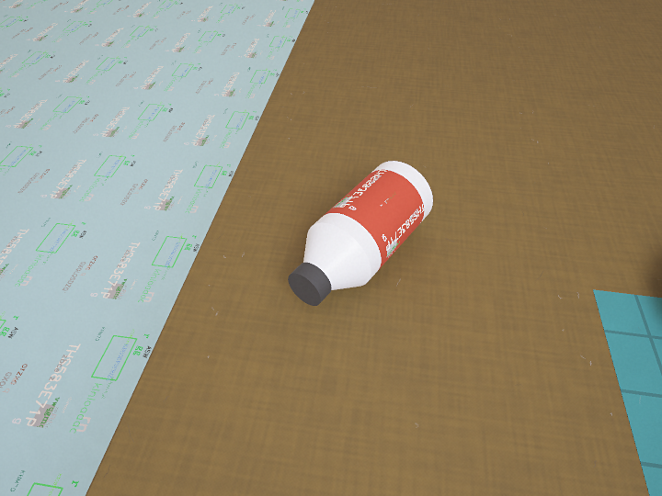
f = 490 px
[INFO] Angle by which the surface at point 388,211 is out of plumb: 56°
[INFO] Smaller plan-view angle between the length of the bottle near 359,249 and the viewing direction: 36°
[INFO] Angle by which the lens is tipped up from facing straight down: 43°
